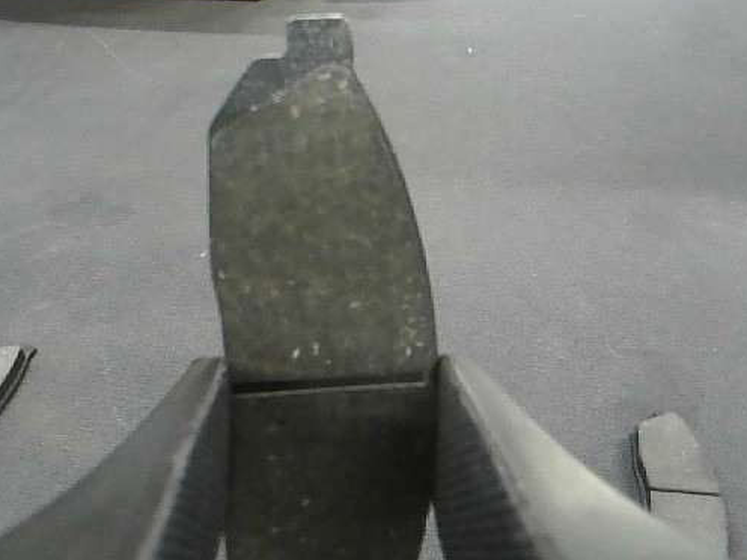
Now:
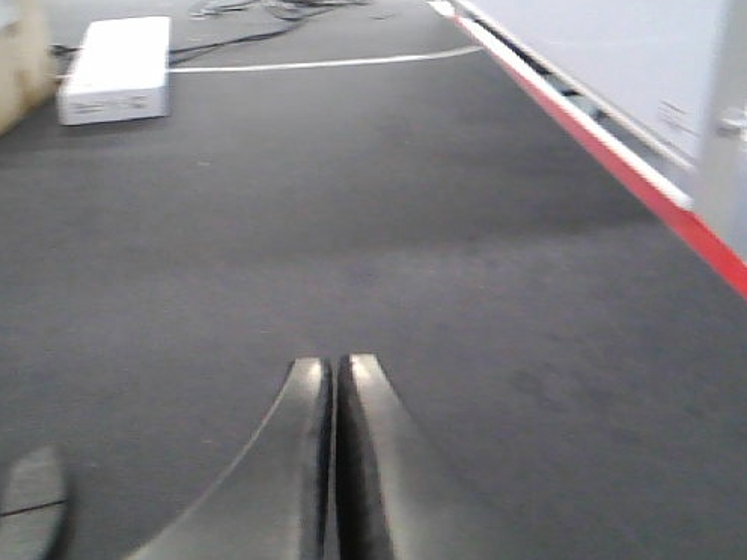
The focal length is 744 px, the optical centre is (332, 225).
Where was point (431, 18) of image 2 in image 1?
out of view
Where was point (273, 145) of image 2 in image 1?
[551, 33]
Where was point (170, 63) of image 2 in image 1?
out of view
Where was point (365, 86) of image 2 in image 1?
out of view
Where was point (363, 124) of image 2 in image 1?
[662, 15]
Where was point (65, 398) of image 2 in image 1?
hidden
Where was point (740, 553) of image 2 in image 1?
out of view
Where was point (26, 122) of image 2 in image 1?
out of view
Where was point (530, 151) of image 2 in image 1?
out of view
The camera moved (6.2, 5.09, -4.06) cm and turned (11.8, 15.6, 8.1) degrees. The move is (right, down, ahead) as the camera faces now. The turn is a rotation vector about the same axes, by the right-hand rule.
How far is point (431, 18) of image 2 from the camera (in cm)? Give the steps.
In image 1: out of view, so can't triangulate
Depth ≈ 164.4 cm
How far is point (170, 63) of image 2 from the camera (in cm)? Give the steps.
In image 1: out of view, so can't triangulate
Depth ≈ 139.1 cm
